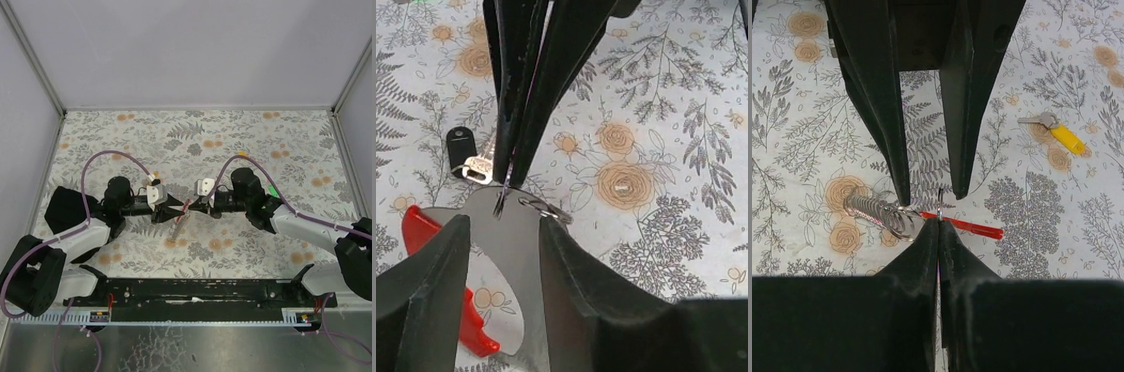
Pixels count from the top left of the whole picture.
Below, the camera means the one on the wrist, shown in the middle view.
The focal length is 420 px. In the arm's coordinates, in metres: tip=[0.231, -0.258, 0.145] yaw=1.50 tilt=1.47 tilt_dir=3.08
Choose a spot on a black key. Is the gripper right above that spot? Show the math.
Black key: pixel (458, 148)
Going straight down, the gripper lands at: (511, 268)
Gap right in the picture ≈ -0.046 m
Gap up in the picture ≈ 0.129 m
Picture right, in the arm's axes = (cos(yaw), sin(yaw)) = (cos(1.50), sin(1.50)) = (0.071, 0.997)
Picture up, in the arm's axes = (-sin(yaw), cos(yaw)) = (-0.997, 0.071)
Move = gap right · picture right + gap up · picture up = -0.046 · (0.071, 0.997) + 0.129 · (-0.997, 0.071) = (-0.132, -0.037) m
Target = tip + move = (0.231, -0.258) + (-0.132, -0.037) = (0.099, -0.295) m
Distance to move = √((-0.132)² + (-0.037)²) = 0.137 m
Lined up (within 0.02 m)? 0.137 ≥ 0.02, so no
